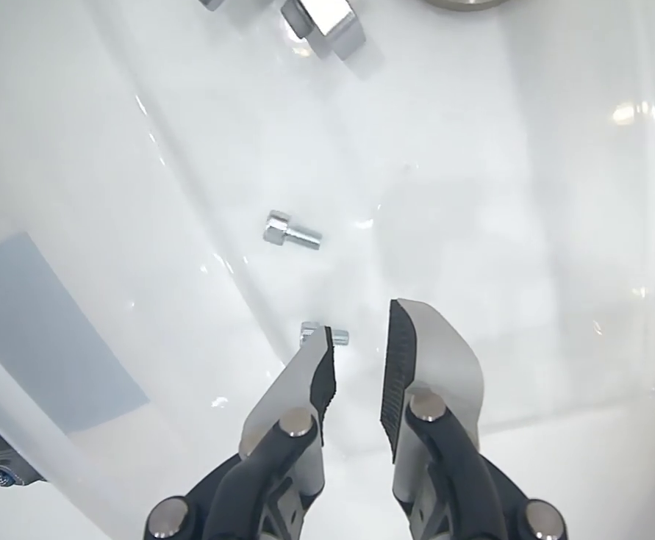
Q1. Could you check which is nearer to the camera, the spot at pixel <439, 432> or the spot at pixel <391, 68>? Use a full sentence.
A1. From the camera's viewpoint, the closer of the spot at pixel <439, 432> and the spot at pixel <391, 68> is the spot at pixel <439, 432>.

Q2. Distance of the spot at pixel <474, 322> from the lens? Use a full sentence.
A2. The spot at pixel <474, 322> lies at roughly 15.5 cm from the camera.

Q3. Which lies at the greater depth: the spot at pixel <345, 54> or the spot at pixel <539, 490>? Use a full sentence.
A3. Comparing the spot at pixel <345, 54> with the spot at pixel <539, 490>, the object at greater depth is the spot at pixel <539, 490>.

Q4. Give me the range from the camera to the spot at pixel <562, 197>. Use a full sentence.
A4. Along the camera's viewing axis, the spot at pixel <562, 197> is 12.8 cm out.

